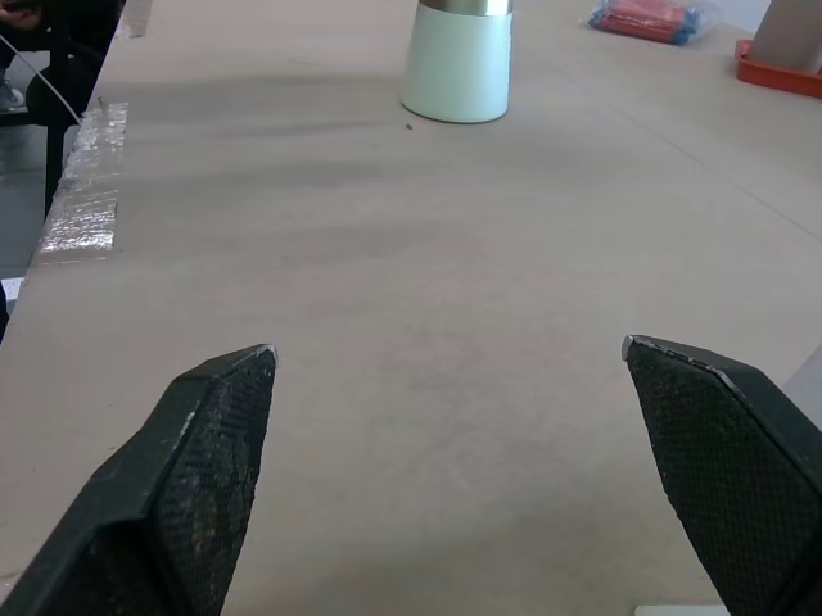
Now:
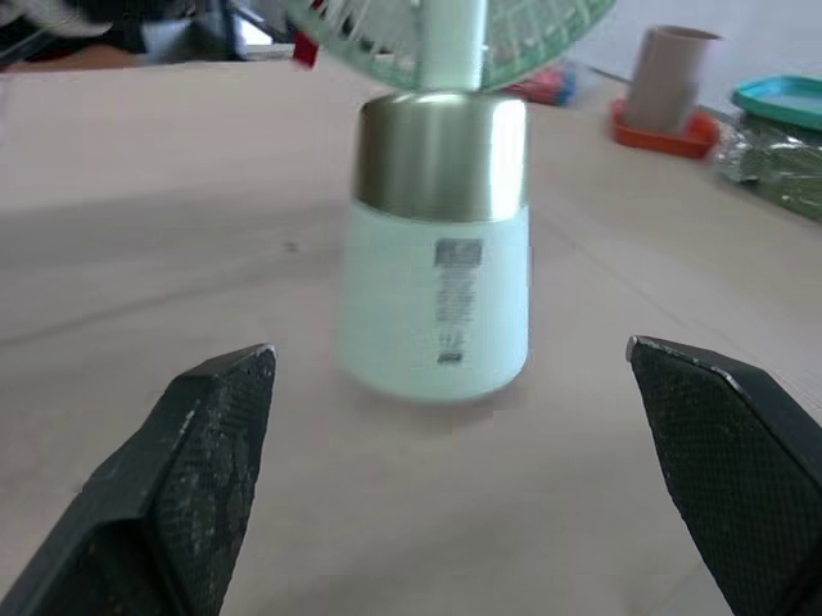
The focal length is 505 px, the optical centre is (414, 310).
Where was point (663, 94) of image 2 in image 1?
[803, 25]
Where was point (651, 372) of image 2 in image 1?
on the gripper
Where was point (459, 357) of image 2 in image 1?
moved
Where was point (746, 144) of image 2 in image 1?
out of view
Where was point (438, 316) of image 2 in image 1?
moved
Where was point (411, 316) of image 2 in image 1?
moved
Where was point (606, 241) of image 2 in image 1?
[726, 158]
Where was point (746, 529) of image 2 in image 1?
on the gripper
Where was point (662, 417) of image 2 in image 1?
on the gripper
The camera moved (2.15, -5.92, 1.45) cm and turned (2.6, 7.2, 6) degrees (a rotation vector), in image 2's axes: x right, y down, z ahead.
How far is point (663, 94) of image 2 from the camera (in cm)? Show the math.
In image 1: (803, 25)
Lens distortion: small
Without the rotation = (803, 25) rotated by (-2.6, -7.2, -6) degrees = (676, 43)
Disparity in y = 43 − 94 = -51 px
Pixels from centre = 43 − 310 = -267 px
Depth = (focal length × move down − pixels from centre × move ahead) ÷ disparity = (505 × (-5.92) − (-267) × 1.45) ÷ (-51) = (-2989.6 − (-387.15)) ÷ (-51) = -2602.45 ÷ (-51) = 51.0 cm
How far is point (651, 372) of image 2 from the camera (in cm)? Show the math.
In image 1: it moves with the camera, so can't triangulate
Depth by eye ≈ 9.1 cm
